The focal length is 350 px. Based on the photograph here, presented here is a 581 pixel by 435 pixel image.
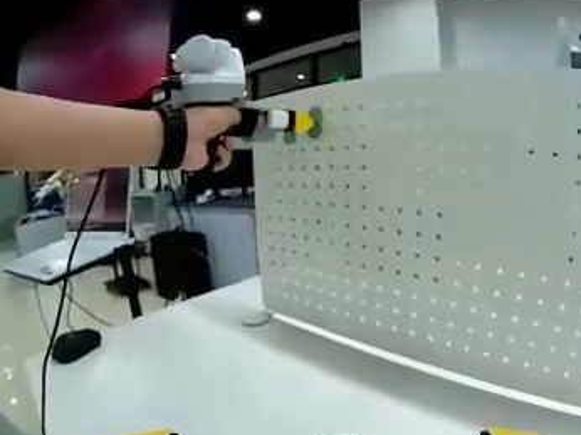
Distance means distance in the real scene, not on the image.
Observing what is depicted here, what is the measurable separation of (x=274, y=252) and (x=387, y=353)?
0.794 ft

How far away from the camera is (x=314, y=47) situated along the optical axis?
12.875 ft

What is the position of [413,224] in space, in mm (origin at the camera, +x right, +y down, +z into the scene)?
(143, 6, 397)

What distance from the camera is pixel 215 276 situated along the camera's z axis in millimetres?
2775

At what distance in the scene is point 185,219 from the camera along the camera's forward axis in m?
2.935

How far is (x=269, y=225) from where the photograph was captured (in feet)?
1.910

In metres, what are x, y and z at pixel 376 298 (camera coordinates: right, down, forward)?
(0.113, 0.105, 0.448)

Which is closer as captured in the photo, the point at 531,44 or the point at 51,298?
the point at 531,44

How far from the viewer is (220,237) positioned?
2669 mm

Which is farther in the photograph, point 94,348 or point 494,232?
point 94,348

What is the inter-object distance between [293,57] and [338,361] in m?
4.378

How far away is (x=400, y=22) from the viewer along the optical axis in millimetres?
2498

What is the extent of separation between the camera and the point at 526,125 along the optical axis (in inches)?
11.37

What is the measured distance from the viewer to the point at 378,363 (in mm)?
433

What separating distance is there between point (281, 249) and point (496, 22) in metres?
2.812

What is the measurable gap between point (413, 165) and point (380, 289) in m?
0.166

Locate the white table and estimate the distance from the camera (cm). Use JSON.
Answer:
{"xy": [237, 427], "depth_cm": 32.6}

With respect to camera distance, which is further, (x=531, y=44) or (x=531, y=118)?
(x=531, y=44)
